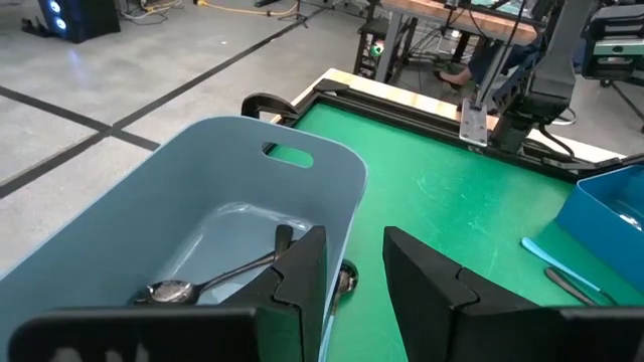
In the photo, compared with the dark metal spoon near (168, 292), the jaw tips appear higher.
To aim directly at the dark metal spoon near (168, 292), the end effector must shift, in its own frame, down.
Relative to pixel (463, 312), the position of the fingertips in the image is higher.
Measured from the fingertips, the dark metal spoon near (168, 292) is 25 cm away.
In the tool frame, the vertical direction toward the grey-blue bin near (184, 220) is down.
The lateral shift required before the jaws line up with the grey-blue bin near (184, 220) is 16 cm left.
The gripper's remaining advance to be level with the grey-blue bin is 21 cm.
